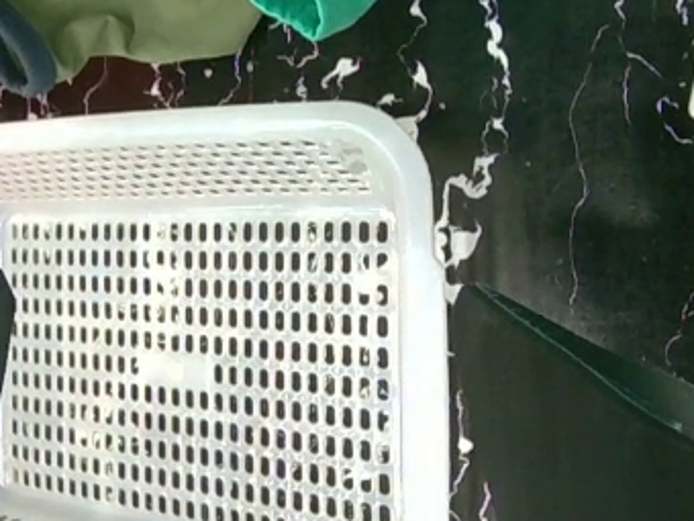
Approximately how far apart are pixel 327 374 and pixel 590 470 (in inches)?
13.10

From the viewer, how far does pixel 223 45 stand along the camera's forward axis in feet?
1.39

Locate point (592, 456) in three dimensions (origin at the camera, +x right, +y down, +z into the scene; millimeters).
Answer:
(27, 22, 96)

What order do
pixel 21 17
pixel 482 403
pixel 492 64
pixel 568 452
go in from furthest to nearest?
pixel 492 64, pixel 21 17, pixel 482 403, pixel 568 452

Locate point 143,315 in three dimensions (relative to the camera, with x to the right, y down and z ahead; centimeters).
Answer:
(-12.0, 3.3, 46.4)

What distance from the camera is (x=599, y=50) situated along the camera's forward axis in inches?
14.84

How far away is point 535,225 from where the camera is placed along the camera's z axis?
391 millimetres

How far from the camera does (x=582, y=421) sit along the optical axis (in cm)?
9.8

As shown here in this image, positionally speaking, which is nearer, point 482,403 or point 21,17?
point 482,403

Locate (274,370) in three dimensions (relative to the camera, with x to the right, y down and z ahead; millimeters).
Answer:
(-40, 59, 435)

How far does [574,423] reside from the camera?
10.0cm

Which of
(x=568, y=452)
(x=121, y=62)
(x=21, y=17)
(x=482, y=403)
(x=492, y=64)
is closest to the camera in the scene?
(x=568, y=452)

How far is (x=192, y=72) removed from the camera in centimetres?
45.0

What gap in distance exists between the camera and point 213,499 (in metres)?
0.45

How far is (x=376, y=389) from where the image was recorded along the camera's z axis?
0.42 meters

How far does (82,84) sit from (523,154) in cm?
26.8

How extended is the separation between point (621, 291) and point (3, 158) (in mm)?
303

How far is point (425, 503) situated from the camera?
305 mm

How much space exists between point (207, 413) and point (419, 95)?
20.9 cm

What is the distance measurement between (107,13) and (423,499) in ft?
0.94

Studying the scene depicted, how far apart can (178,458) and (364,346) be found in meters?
0.14

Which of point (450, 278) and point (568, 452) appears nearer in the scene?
point (568, 452)

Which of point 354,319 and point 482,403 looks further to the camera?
point 354,319
